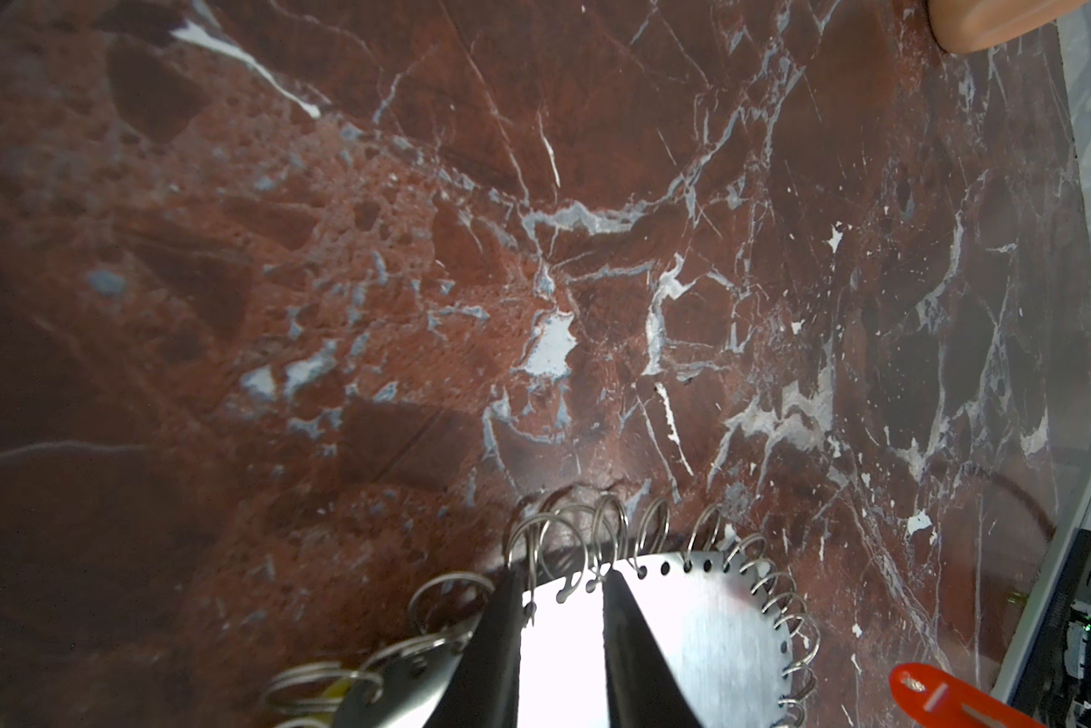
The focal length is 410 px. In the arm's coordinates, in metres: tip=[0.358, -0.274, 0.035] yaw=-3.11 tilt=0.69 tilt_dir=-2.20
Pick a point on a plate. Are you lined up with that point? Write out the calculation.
Plate: at (708, 630)
Spot straight below the gripper: (519, 559)
Offset right in the image ≈ 0.072 m
Offset up in the image ≈ -0.035 m
Image right, in the arm's axes = (cos(yaw), sin(yaw)) = (cos(-3.11), sin(-3.11)) = (-1.000, -0.032)
Image up, in the arm's axes = (-sin(yaw), cos(yaw)) = (0.032, -1.000)
Move = offset right × image right + offset up × image up = 0.072 × (-1.000, -0.032) + (-0.035) × (0.032, -1.000) = (-0.073, 0.033) m
Goal = tip + move = (0.358, -0.274) + (-0.073, 0.033) = (0.285, -0.241) m
Distance to move = √((-0.073)² + 0.033²) = 0.080 m
Lined up (within 0.02 m)? 0.080 ≥ 0.02, so no
